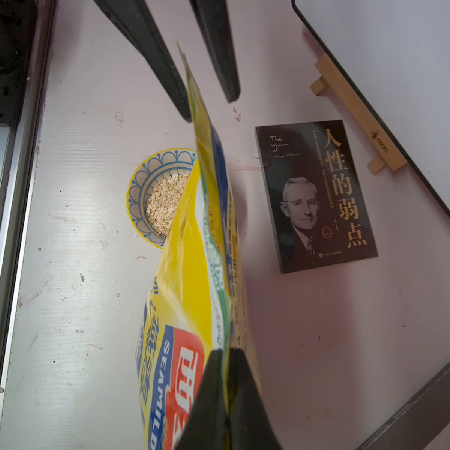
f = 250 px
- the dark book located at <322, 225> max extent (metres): 0.21
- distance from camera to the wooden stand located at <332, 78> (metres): 0.38
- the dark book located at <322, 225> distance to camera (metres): 0.37
